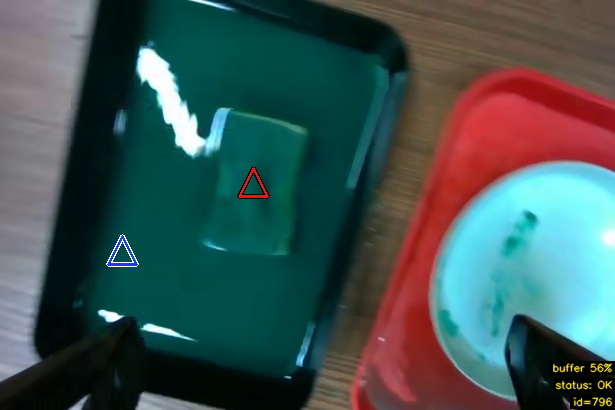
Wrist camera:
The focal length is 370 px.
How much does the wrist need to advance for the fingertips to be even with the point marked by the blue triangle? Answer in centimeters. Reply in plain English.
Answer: In the pointing direction, the distance still to close between the jaws and the point marked by the blue triangle is 15.6 centimeters.
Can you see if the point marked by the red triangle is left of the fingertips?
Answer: Yep.
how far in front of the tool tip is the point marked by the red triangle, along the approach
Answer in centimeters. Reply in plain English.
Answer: For the fingertips to be even with the point marked by the red triangle, the arm must advance 15.5 centimeters.
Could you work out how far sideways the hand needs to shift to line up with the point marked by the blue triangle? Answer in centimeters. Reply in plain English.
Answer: The left-right offset of the point marked by the blue triangle with respect to the end effector is 14.9 centimeters left.
